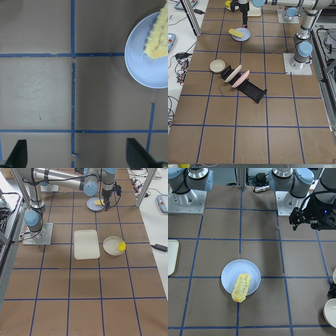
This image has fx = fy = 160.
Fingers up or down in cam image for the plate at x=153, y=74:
Up.
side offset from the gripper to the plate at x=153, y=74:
Right 24.6 cm.
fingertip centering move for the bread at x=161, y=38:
Right 24.5 cm, then up 14.9 cm.
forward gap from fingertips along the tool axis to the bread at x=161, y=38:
27.6 cm.
